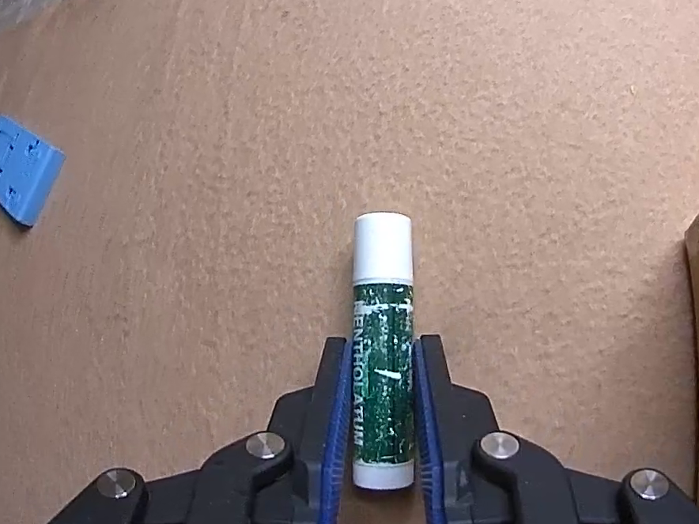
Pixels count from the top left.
Query: Find the true width of the green lip balm tube.
Result: Just about 14 mm.
